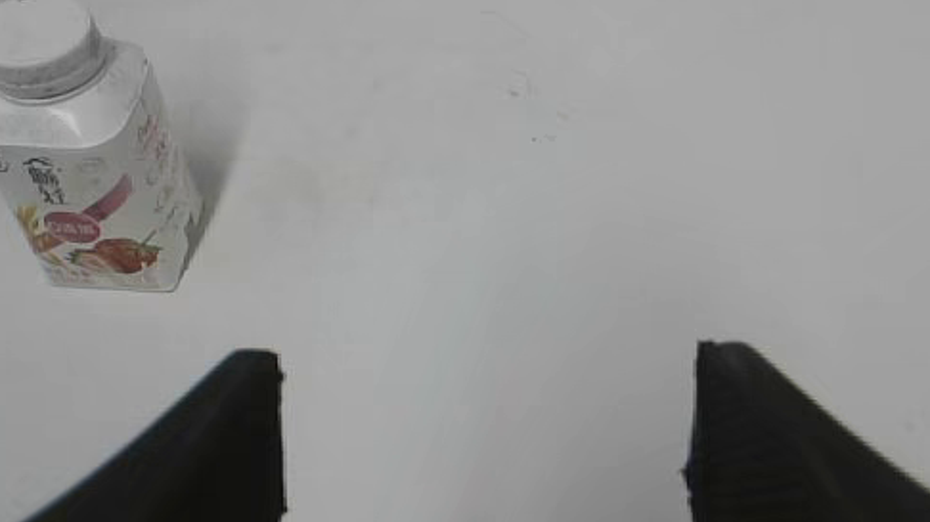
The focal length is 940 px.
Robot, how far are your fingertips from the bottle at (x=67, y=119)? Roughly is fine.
0.25 m
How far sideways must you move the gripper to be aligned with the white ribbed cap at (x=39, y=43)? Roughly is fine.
Left 0.14 m
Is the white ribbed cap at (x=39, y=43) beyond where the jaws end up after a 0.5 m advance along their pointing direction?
No
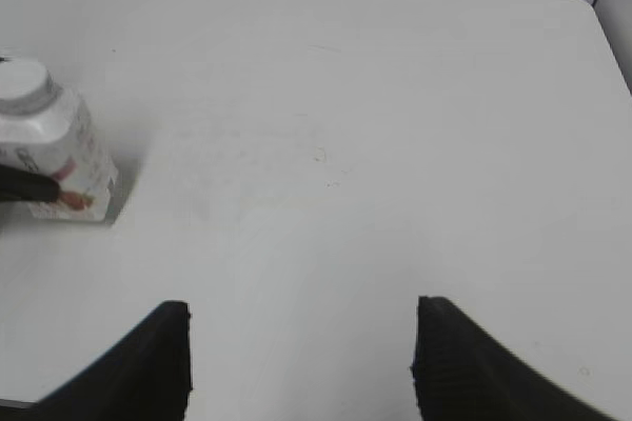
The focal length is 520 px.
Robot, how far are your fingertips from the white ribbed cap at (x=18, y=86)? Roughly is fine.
0.29 m
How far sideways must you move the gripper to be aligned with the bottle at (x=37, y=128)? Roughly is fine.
Left 0.17 m
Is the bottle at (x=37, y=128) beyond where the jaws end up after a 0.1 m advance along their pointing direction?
Yes
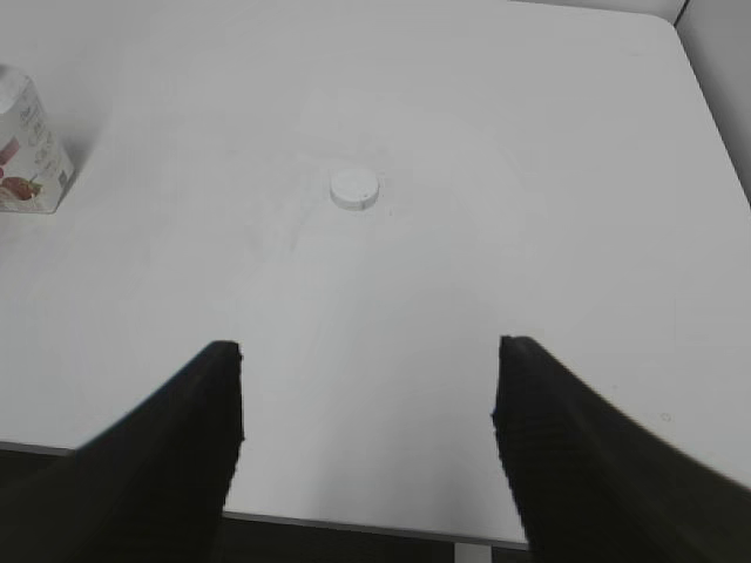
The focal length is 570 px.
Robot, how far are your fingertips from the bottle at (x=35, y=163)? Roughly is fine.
0.39 m
